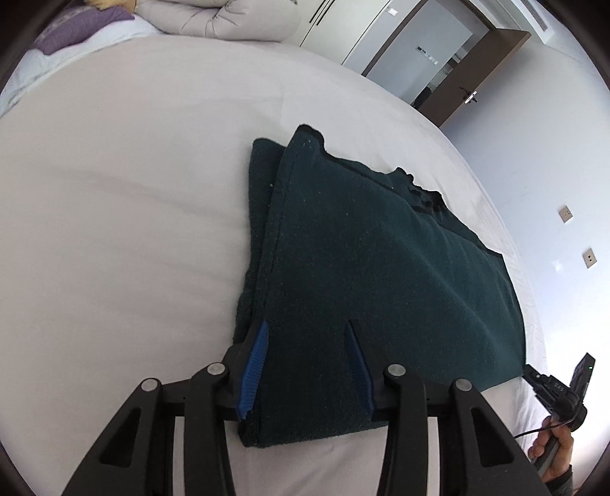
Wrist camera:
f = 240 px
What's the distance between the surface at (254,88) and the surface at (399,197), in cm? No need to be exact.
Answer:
28 cm
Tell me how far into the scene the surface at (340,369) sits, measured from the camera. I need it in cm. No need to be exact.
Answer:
13 cm
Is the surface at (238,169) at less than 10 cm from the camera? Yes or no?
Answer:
no
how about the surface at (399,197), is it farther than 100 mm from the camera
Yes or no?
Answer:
yes
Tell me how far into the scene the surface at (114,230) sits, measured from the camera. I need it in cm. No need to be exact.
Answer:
11 cm
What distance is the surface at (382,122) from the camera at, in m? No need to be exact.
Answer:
0.46 m
